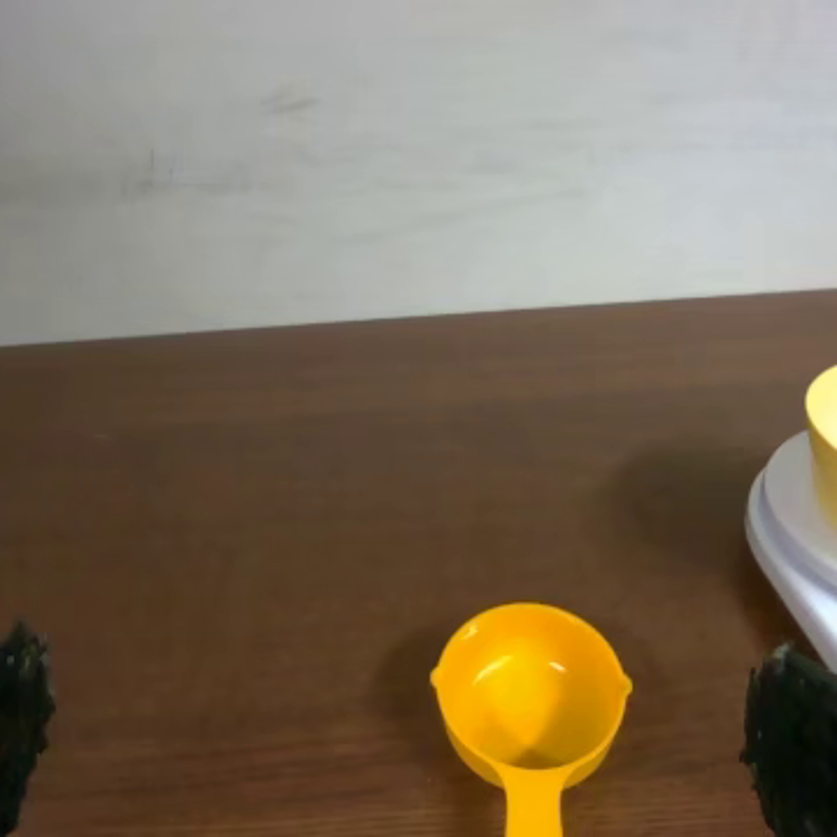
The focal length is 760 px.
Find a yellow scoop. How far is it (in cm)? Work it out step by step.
Pixel: (531, 682)
Edges: (481, 613), (582, 778)
Size in the image = √((582 − 481)² + (778 − 613)²) = 193 px
Physical size ≈ 6.7 cm
Distance = focal length × physical size / size in the image = 760 × 6.7 / 193 = 26.4 cm
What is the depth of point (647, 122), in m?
0.556
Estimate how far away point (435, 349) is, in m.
0.567
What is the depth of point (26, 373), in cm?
57.1
